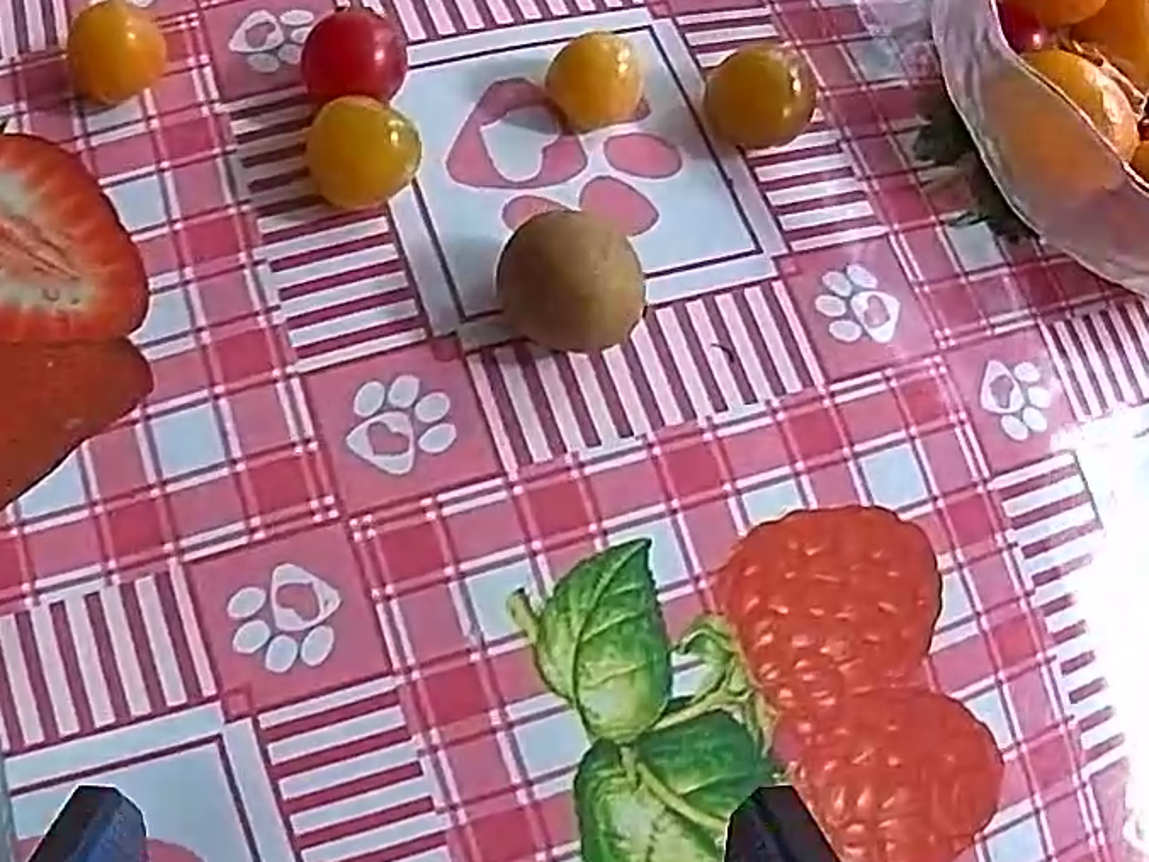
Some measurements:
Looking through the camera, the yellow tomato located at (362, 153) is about 0.19 metres away.
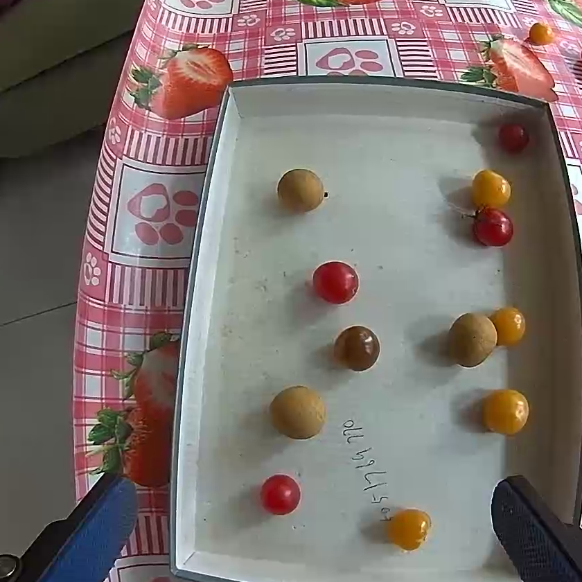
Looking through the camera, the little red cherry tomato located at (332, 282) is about 0.22 metres away.
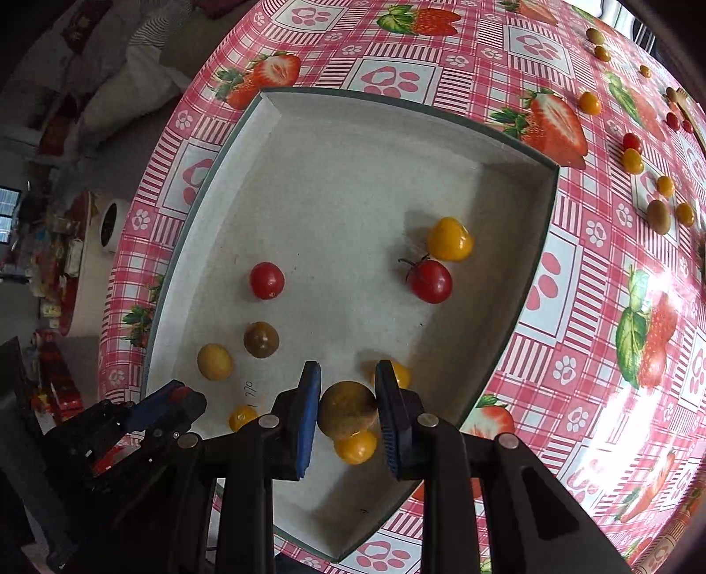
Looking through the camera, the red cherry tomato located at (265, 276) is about 0.16 metres away.
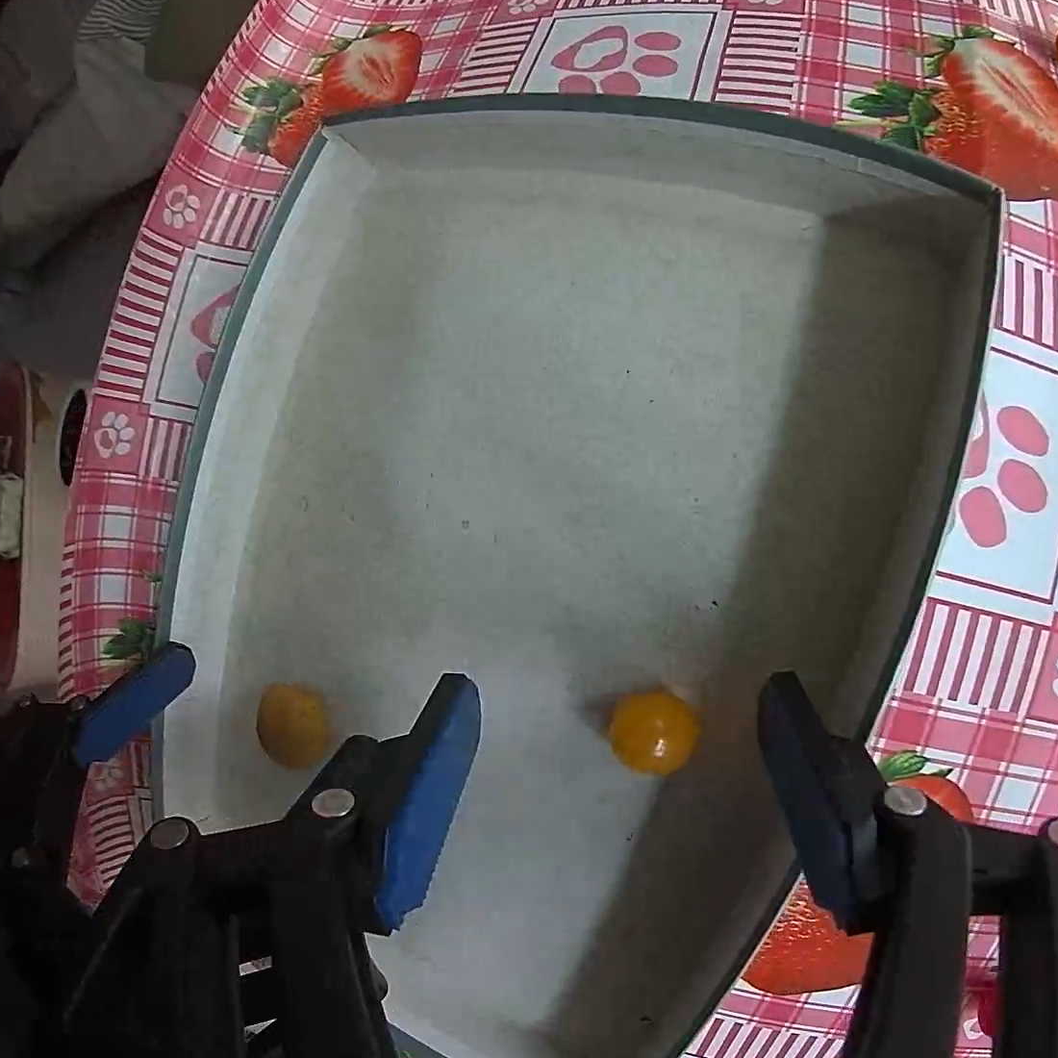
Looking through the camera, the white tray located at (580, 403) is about 0.16 metres away.
